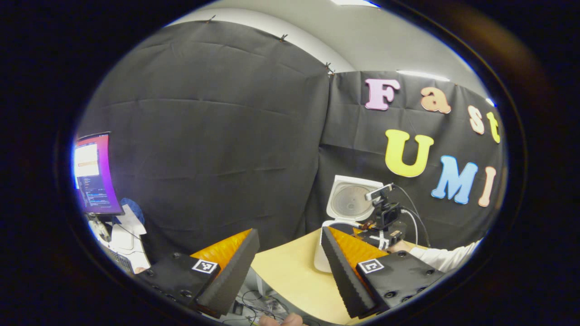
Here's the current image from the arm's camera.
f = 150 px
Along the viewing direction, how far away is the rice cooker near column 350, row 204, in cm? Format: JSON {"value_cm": 66.6}
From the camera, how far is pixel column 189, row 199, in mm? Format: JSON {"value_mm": 575}
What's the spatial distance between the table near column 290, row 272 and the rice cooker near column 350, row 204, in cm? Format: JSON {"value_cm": 47.0}
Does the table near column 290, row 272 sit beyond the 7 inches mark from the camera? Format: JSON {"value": true}
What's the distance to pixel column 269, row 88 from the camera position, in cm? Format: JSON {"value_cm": 77.4}
